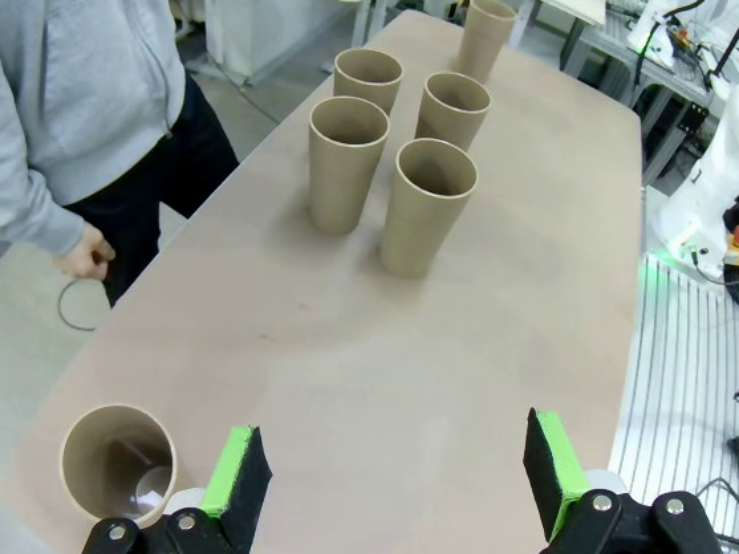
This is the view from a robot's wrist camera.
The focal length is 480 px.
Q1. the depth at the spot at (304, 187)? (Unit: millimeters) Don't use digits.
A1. Six hundred fifty-one millimetres

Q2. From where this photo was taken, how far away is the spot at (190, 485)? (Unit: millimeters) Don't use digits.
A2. Four hundred one millimetres

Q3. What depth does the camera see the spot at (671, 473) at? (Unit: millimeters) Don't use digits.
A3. Six hundred forty-two millimetres

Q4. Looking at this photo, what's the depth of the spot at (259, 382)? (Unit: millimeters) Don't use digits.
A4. Four hundred eighty-seven millimetres

